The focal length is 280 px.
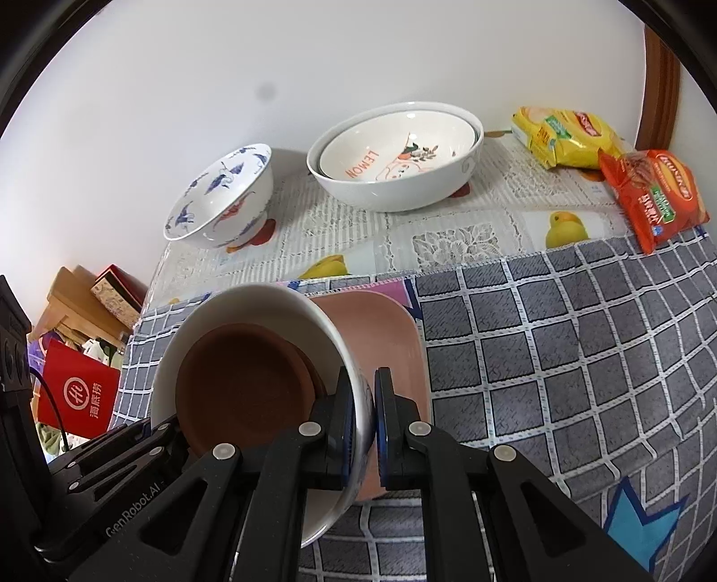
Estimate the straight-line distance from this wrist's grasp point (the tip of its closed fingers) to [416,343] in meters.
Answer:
0.05

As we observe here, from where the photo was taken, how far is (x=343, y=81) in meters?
0.28

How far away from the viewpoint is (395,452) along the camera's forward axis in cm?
7.2

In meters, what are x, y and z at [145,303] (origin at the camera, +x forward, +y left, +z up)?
(0.363, 0.374, 0.003)

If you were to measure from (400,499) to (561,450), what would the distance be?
0.12 meters

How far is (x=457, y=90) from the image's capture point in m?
0.28

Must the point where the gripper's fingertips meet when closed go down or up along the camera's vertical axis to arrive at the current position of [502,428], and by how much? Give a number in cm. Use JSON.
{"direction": "down", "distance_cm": 4.7}

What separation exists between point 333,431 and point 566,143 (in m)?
0.36

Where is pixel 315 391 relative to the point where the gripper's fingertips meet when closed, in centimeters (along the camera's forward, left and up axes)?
(-2.2, 2.1, 0.1)

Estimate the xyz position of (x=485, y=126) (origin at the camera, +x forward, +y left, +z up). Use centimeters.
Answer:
(32.2, -18.2, 27.0)

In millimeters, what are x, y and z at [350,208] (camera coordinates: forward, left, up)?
(311, 16, 114)

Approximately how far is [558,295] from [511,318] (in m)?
0.05

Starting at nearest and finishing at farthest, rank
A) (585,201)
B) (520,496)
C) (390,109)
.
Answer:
1. (520,496)
2. (585,201)
3. (390,109)

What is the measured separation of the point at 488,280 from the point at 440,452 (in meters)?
0.18

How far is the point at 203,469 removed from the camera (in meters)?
0.06

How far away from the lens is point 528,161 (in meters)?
0.27

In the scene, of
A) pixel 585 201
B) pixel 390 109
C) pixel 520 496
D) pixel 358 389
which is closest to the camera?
pixel 520 496

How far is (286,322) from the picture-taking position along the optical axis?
0.419 ft

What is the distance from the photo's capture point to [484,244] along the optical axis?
22.8cm

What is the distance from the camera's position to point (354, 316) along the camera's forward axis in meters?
0.19

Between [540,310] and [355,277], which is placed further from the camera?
[355,277]

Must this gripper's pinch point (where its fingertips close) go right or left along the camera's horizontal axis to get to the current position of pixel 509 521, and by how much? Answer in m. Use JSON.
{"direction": "right", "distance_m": 0.032}

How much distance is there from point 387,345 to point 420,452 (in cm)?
10.6

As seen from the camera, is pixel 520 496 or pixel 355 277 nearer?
pixel 520 496

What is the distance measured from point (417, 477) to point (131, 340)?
1.514 ft

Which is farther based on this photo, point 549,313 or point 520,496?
point 549,313

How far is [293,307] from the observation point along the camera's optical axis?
0.390 feet
